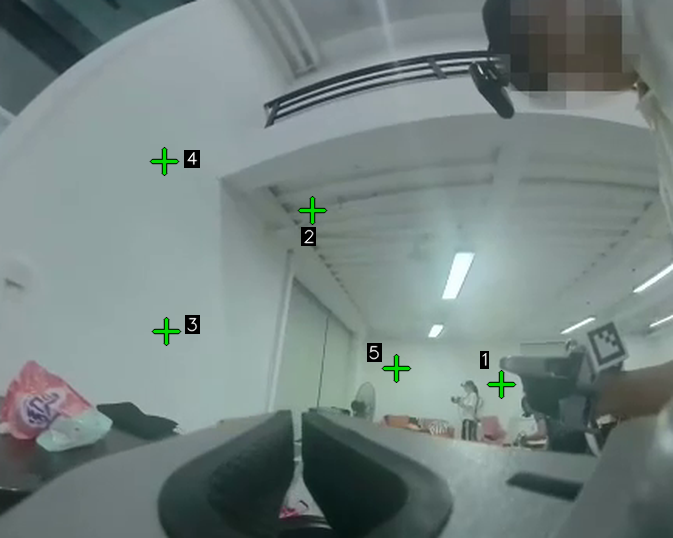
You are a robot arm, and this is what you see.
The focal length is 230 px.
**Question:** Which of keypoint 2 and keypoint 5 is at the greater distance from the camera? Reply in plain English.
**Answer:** Keypoint 5 is deeper.

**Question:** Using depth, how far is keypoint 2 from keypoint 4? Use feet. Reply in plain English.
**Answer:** It's about 4.5 feet.

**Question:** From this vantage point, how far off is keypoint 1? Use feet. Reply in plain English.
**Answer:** That's 15.6 feet.

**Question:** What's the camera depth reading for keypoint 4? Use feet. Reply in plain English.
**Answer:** Keypoint 4 sits about 3.6 feet away.

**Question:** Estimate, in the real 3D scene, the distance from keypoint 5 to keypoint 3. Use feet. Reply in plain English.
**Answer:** Looks like 18.7 feet.

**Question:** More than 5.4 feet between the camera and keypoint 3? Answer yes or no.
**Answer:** no

